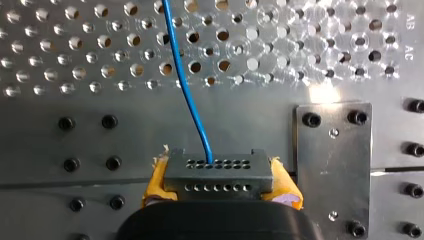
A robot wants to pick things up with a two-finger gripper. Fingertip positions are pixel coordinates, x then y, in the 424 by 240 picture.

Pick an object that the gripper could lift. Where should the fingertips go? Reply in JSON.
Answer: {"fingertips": [[153, 43], [191, 31]]}

